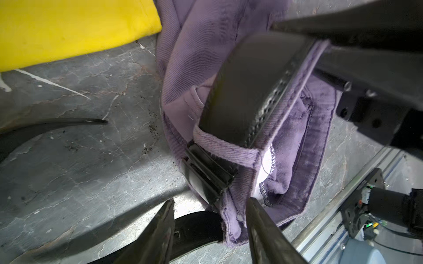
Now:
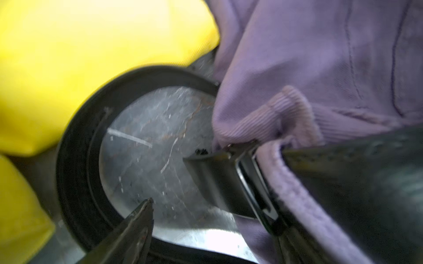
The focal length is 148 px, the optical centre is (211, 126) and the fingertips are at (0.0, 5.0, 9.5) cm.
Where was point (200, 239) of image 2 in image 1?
[135, 177]
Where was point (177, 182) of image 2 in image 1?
[115, 132]
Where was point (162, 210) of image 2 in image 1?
[98, 155]
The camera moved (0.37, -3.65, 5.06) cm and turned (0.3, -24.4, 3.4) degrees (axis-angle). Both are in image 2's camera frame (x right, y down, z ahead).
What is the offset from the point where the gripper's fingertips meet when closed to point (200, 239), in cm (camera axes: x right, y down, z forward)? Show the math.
Match in image 1: (135, 177)
Lens distortion: small
Without the rotation = (135, 177) rotated by (-0.3, 24.4, -3.4) degrees = (206, 175)
Parallax in y = 175 − 239 = -64 px
Pixels from centre = 175 − 126 = 49 px
Depth = (focal length × move down − pixels from centre × move ahead) ÷ parallax = (148 × (-3.65) − 49 × 5.06) ÷ (-64) = (-540.2 − 247.94) ÷ (-64) = -788.14 ÷ (-64) = 12.3 cm
Right of the camera ≈ -0.9 cm
Down from the camera ≈ 8.8 cm
From the fingertips = (right, down, depth) − fingertips = (-0.9, 8.8, 12.3) − (0.0, 5.0, 9.5) = (-0.9, 3.8, 2.8) cm
Is that point where the fingertips would close? no
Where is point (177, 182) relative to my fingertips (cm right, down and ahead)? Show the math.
Match in image 1: (115, 132)
Lens distortion: small
Without the rotation = (115, 132) rotated by (-0.3, 24.4, -3.4) degrees = (189, 135)
Parallax in y = 135 − 182 = -47 px
Pixels from centre = 135 − 126 = 9 px
Depth = (focal length × move down − pixels from centre × move ahead) ÷ parallax = (148 × (-3.65) − 9 × 5.06) ÷ (-47) = (-540.2 − 45.54) ÷ (-47) = -585.74 ÷ (-47) = 12.5 cm
Right of the camera ≈ -2.9 cm
Down from the camera ≈ 4.5 cm
From the fingertips = (right, down, depth) − fingertips = (-2.9, 4.5, 12.5) − (0.0, 5.0, 9.5) = (-2.9, -0.5, 3.0) cm
Is that point where the fingertips would close? no
